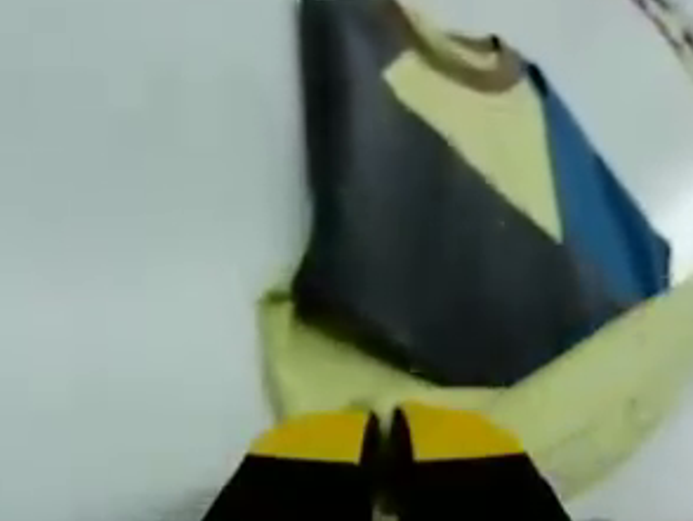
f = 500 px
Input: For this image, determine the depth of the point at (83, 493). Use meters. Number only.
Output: 0.123
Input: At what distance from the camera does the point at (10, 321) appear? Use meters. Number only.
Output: 0.135
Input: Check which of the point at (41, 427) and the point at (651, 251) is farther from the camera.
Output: point at (651, 251)
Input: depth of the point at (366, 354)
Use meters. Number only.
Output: 0.181
